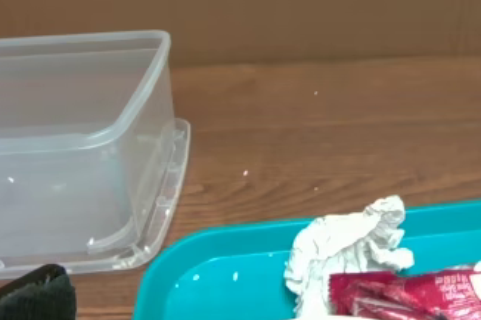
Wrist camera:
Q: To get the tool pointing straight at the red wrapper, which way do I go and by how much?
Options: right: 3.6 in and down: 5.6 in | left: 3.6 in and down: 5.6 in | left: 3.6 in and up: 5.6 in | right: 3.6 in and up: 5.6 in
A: right: 3.6 in and down: 5.6 in
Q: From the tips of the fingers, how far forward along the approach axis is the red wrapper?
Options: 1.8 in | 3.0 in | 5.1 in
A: 5.1 in
